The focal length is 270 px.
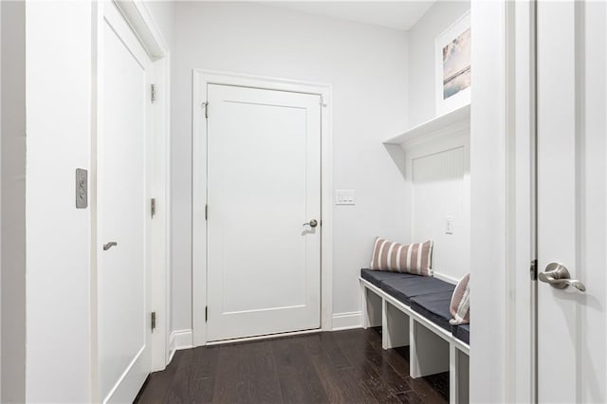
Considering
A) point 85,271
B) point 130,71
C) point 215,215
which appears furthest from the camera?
point 215,215

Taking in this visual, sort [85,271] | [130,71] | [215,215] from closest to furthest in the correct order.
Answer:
[85,271] → [130,71] → [215,215]

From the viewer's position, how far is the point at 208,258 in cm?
214

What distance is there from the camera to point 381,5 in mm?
2273

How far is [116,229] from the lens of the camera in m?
1.30

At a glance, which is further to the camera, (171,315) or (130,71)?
(171,315)

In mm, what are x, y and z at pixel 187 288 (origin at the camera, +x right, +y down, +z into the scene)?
(-904, 675, 2082)

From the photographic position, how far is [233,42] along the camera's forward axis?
2193 mm

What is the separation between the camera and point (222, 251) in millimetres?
2170

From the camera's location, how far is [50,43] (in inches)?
27.6

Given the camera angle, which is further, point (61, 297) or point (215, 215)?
point (215, 215)

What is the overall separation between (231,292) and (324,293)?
31.3 inches

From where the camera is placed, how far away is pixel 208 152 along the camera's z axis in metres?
2.14

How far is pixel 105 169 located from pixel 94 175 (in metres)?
0.24

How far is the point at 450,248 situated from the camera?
6.82 feet

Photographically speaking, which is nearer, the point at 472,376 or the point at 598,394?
the point at 598,394

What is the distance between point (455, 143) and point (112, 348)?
244 cm

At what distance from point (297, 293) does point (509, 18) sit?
7.02 feet

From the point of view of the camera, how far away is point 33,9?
624 mm

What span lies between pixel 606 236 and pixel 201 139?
2.21 m

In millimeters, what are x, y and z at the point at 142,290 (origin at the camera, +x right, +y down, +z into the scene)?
(-981, 541, 1633)

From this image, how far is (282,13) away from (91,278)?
7.85ft

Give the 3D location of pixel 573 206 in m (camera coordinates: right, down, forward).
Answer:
(0.75, 0.01, 0.74)
